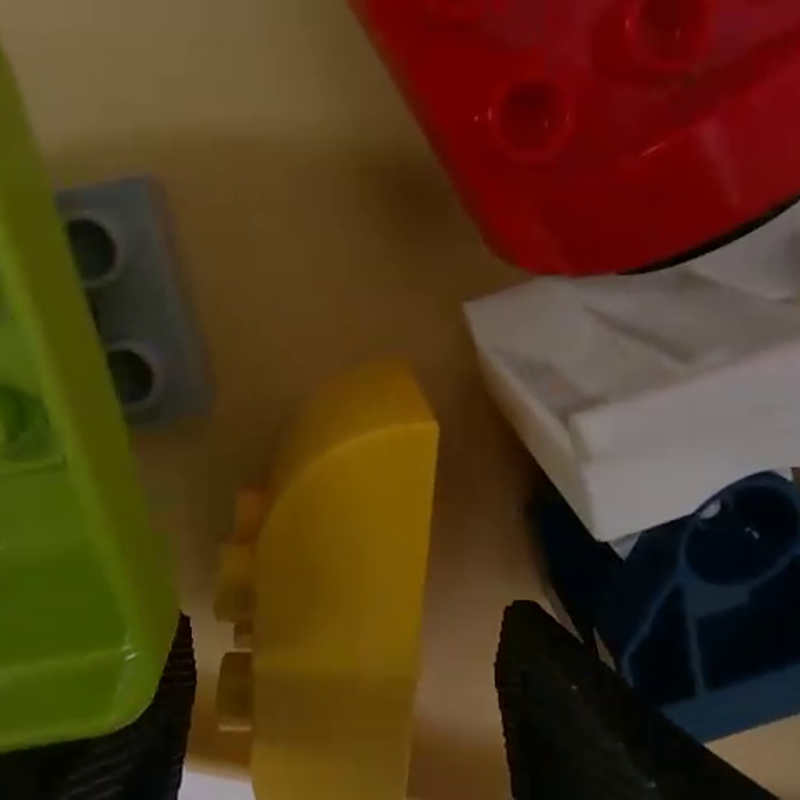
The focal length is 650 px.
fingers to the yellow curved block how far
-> 21 millimetres
